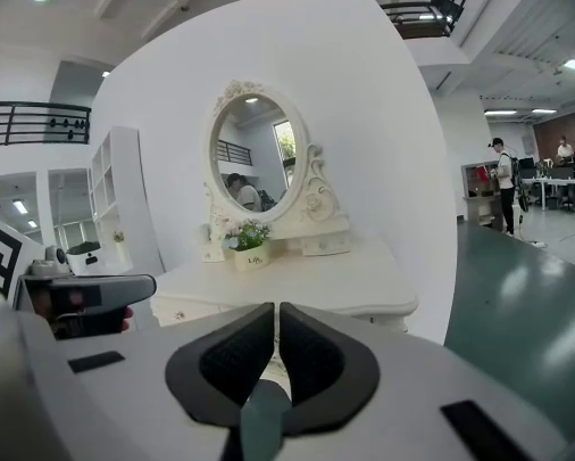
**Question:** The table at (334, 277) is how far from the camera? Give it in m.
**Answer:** 0.436

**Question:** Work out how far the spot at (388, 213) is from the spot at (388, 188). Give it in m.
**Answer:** 0.097

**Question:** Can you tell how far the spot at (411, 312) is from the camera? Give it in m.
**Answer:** 0.262

